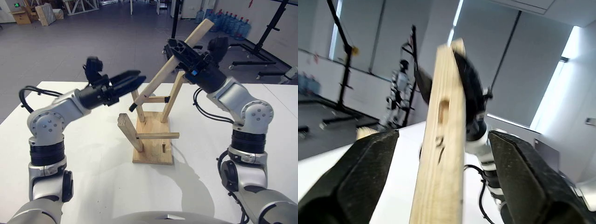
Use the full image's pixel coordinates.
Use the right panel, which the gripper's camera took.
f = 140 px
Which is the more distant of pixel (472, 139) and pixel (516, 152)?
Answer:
Pixel (472, 139) is the more distant one.
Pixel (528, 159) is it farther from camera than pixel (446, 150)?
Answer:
No
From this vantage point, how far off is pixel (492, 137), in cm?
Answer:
About 9.1 cm.
